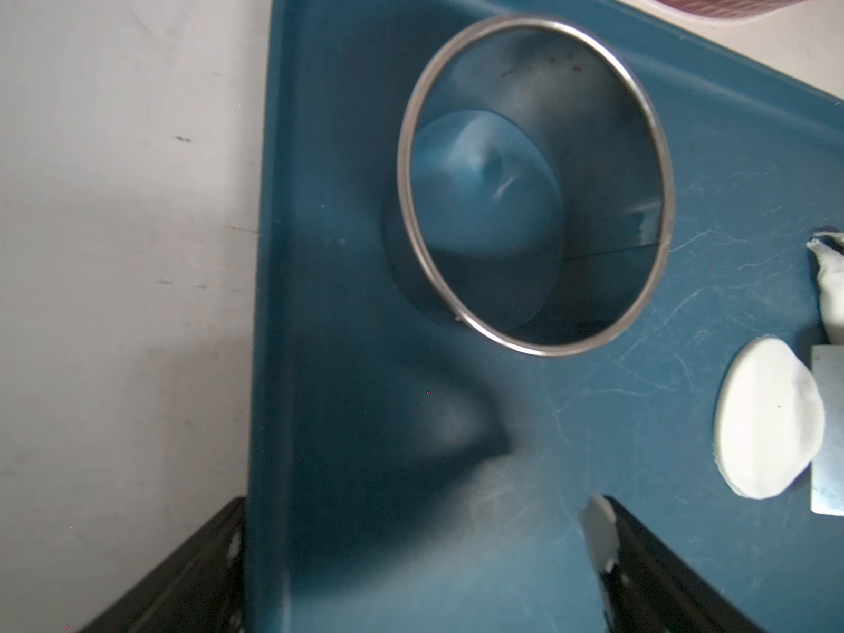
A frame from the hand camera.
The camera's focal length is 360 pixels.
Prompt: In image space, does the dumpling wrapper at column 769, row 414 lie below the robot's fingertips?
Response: no

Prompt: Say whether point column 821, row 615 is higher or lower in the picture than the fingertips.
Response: lower

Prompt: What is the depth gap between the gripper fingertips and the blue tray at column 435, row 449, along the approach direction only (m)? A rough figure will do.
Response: 0.02 metres

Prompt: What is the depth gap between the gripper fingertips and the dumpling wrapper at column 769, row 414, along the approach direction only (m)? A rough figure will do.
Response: 0.06 metres

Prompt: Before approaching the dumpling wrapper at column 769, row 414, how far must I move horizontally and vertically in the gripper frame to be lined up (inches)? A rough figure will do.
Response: right: 6 inches, down: 1 inch

